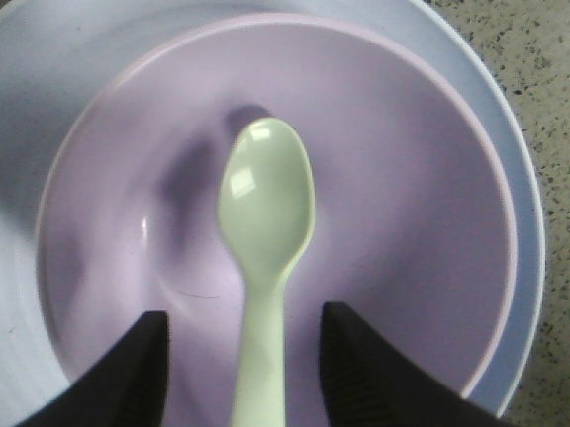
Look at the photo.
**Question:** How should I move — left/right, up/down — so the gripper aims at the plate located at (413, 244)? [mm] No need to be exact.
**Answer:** 58 millimetres to the right, 2 millimetres up

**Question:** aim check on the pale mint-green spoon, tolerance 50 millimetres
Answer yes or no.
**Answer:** Yes

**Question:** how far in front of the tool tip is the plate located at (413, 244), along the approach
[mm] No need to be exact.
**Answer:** ~48 millimetres

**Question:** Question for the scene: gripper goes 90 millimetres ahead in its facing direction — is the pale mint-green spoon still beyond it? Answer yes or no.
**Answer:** No

